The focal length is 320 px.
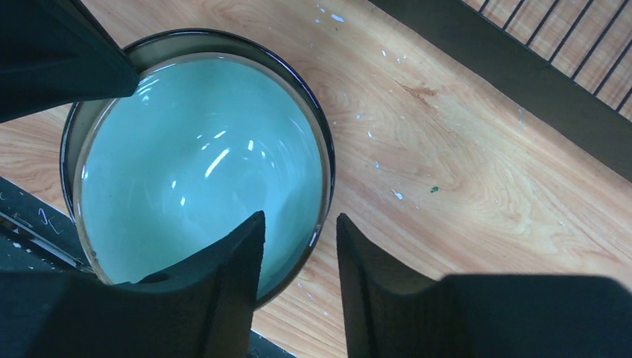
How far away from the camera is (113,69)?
0.13 meters

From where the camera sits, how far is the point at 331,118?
0.707ft

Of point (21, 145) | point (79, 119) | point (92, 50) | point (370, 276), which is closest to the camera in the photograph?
point (370, 276)

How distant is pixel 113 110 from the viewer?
0.14m

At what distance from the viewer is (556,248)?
0.23 metres

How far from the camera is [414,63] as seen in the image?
214 mm

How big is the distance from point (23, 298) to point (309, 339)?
0.736ft

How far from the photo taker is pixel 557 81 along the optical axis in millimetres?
153

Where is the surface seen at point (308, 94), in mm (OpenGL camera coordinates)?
(-2, 37, -143)

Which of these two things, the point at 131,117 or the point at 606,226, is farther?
the point at 606,226

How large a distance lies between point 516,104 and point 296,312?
0.21m

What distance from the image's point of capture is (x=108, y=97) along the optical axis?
0.14 meters

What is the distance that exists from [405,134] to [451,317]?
0.20m

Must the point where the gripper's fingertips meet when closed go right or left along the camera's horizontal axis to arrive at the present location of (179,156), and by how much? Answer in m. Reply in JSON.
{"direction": "left", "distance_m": 0.064}

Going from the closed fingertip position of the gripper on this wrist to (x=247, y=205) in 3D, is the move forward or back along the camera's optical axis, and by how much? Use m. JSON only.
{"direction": "forward", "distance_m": 0.030}

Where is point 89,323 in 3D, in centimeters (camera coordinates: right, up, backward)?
(-2.6, -1.7, -3.7)

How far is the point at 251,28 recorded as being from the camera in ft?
0.68

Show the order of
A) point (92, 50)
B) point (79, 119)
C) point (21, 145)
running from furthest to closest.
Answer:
point (21, 145) → point (79, 119) → point (92, 50)

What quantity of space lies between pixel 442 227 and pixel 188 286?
19.8cm

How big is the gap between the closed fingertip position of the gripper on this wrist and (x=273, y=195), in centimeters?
3.2

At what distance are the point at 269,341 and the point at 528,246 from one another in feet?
0.65

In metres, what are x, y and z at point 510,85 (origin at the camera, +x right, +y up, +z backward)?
(0.114, 0.053, -0.183)

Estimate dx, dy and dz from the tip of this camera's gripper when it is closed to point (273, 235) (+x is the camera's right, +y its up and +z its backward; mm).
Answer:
(-14, -10, -13)

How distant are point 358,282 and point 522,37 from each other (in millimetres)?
225

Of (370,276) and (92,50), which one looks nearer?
(370,276)

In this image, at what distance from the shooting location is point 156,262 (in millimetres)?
158

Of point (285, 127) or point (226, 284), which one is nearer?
point (226, 284)
